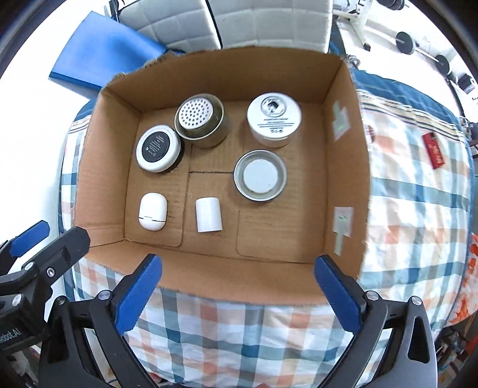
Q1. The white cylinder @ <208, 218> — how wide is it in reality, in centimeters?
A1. Approx. 3 centimeters

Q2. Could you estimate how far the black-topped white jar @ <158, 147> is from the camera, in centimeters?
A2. Approx. 24 centimeters

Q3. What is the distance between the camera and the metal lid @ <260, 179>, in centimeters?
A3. Approx. 22 centimeters

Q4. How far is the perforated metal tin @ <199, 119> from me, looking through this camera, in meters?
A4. Approx. 0.21 meters

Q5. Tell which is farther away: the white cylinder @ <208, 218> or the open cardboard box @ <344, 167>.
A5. The white cylinder

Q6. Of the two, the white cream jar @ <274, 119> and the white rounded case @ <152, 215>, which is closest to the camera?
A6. The white cream jar

